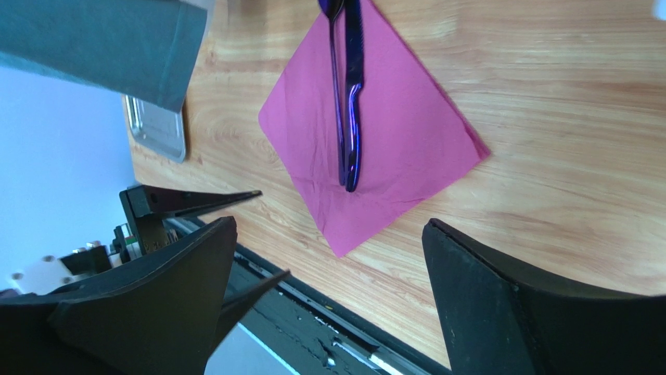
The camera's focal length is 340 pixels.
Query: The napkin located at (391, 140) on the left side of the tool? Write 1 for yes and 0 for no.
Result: 0
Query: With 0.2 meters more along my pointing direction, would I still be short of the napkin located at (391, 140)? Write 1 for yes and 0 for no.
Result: 0
